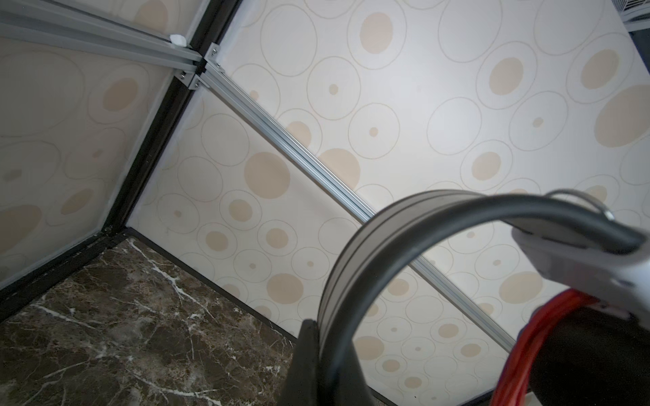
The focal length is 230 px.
Between point [481, 14] and point [241, 232], the one that lies farther from the camera is point [241, 232].
Between point [538, 298] and point [325, 368], the one that lies farther from the camera is point [538, 298].
Between point [368, 176] and point [259, 32], the one that lies farther from the camera is point [368, 176].
The depth of point [499, 131] is 46 cm.
The actual distance between point [538, 298] and point [368, 176] is close to 57 cm.
